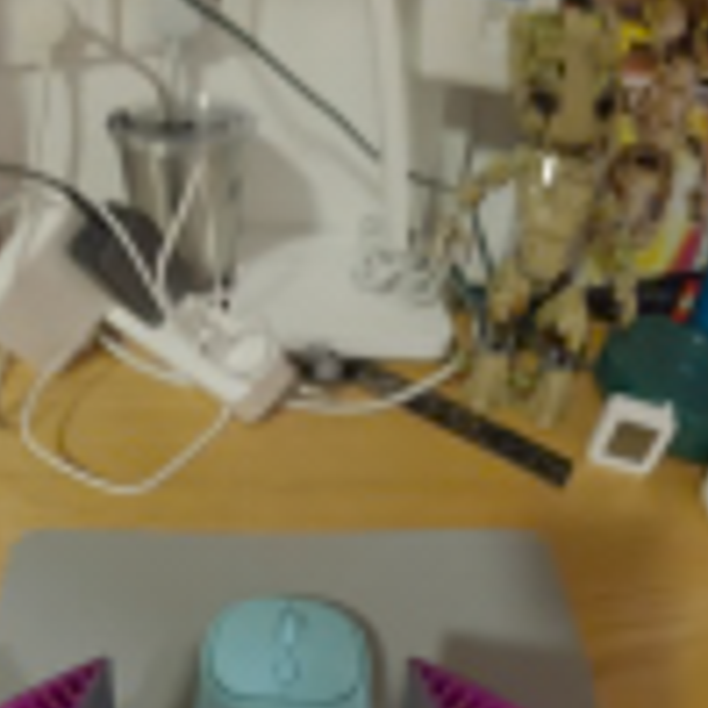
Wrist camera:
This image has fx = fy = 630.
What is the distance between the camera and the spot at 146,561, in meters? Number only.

0.261

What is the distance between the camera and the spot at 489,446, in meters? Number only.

0.351

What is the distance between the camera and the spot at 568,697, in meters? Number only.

0.231

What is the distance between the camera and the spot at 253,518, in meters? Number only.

0.291

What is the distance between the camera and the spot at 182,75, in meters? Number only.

0.396

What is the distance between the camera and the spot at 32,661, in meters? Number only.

0.211

